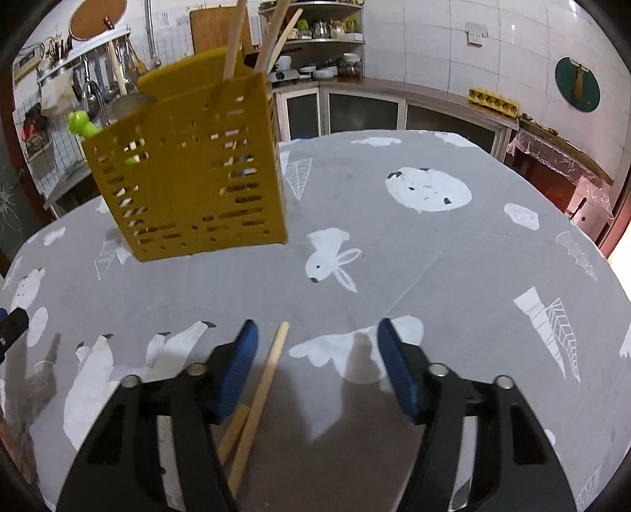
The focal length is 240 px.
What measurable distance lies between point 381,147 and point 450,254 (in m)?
0.208

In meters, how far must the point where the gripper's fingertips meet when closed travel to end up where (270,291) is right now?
0.048

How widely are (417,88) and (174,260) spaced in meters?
1.455

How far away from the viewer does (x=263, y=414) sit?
10.7 cm

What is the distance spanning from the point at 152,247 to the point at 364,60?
1.958 m

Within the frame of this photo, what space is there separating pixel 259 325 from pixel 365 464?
0.103 meters

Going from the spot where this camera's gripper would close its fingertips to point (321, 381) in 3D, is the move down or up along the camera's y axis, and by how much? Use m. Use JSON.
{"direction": "down", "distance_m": 0.030}

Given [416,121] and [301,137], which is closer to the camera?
[416,121]

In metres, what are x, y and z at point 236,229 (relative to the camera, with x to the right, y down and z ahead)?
(-0.062, -0.023, 0.182)

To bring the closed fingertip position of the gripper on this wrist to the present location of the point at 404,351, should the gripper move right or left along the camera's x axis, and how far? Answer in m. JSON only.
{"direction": "right", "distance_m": 0.033}

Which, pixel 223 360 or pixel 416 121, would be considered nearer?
pixel 223 360

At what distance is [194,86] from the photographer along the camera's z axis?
0.503ft

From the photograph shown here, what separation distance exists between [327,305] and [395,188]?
0.157m

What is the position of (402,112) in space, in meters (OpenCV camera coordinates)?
(0.418, -0.713, 0.979)

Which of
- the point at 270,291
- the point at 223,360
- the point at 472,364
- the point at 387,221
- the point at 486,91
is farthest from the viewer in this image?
the point at 486,91

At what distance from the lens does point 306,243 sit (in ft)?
0.628

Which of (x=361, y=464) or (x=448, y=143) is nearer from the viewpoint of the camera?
(x=361, y=464)

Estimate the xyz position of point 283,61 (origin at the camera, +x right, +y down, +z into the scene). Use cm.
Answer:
(-21.4, -129.8, 119.4)

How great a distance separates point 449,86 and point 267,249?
1699mm

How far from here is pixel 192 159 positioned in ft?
0.450

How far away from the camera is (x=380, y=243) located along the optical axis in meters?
0.188

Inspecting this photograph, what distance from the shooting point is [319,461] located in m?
0.088

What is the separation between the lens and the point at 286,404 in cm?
11.1

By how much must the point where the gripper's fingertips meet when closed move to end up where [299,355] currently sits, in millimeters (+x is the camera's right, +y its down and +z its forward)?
(-11, 18, 1)

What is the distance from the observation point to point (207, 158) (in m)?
0.139

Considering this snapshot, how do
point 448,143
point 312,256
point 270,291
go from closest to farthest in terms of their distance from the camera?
1. point 270,291
2. point 312,256
3. point 448,143

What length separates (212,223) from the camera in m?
0.175
